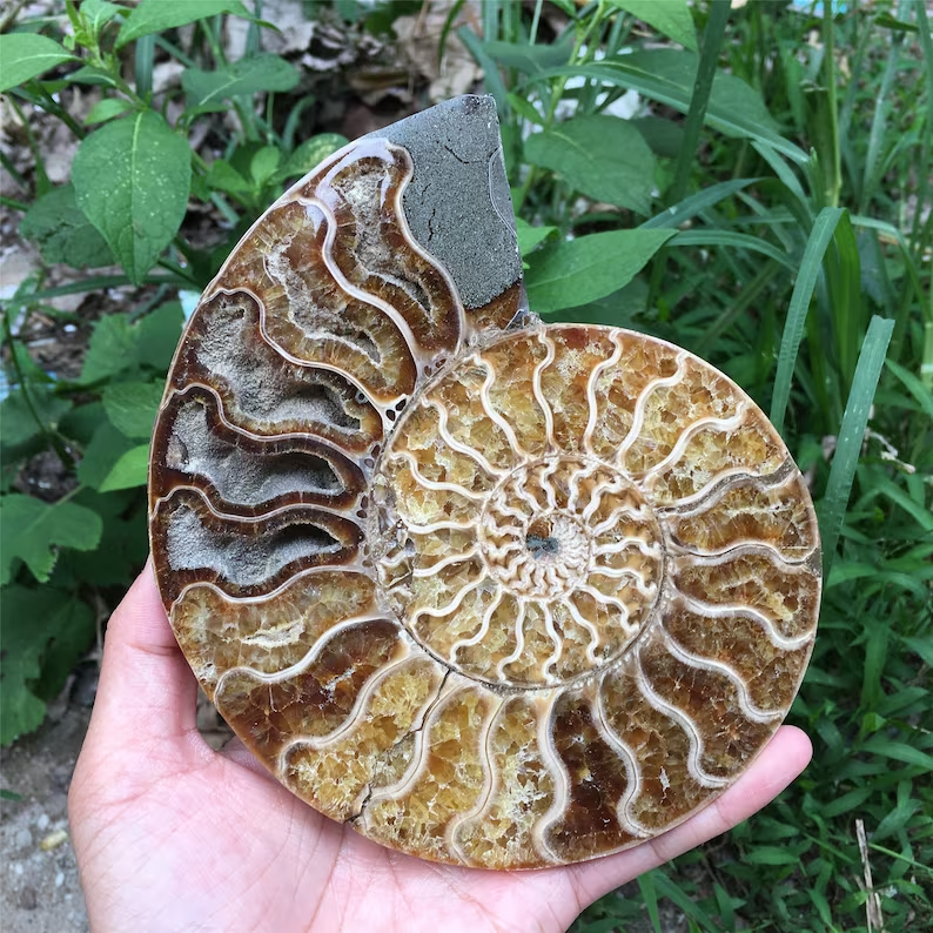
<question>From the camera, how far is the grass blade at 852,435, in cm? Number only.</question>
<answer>41.1</answer>
